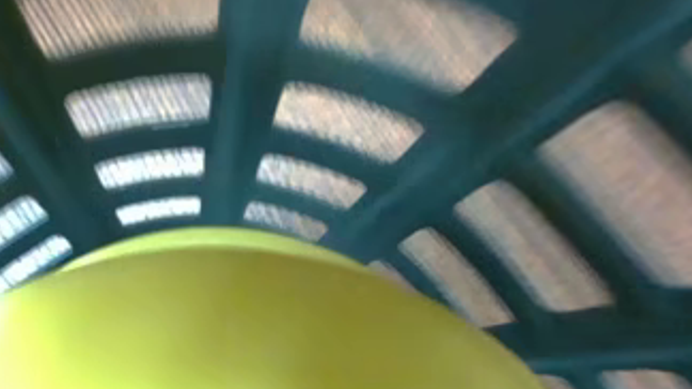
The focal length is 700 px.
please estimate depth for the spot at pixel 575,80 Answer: approx. 6.8 cm
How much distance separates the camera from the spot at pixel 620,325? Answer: approx. 8.9 cm
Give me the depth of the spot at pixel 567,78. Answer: approx. 6.9 cm
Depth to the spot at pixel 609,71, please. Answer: approx. 6.5 cm
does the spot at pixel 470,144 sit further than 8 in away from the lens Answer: no
